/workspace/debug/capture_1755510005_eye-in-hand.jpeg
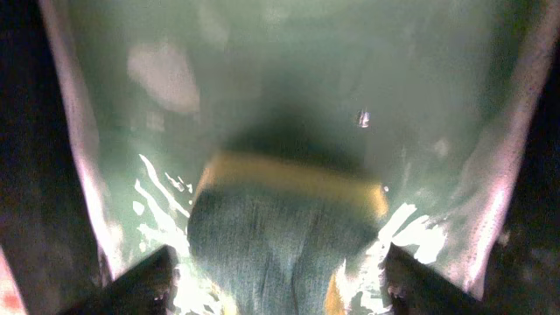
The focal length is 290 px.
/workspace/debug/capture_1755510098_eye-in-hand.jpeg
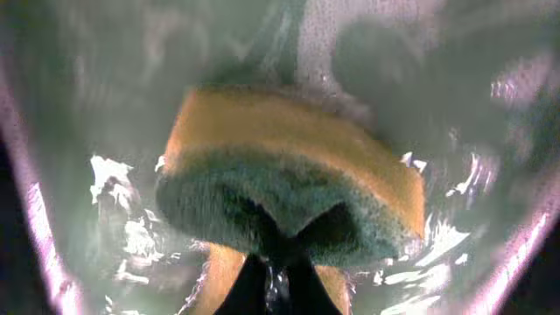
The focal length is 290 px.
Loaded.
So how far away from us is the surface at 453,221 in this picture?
About 9.7 centimetres
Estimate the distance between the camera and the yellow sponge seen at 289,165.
About 7.1 centimetres
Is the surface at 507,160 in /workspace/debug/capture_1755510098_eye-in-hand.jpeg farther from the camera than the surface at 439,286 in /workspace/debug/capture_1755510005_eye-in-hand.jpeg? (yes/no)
Yes
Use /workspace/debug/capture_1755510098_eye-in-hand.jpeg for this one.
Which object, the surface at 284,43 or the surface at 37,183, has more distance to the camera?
The surface at 37,183
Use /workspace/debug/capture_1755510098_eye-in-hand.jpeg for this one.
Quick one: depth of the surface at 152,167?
About 8.8 centimetres
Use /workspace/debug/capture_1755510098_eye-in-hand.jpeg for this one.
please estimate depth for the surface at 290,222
About 7.9 centimetres
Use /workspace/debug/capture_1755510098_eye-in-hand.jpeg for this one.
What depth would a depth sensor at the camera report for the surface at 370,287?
About 11.1 centimetres
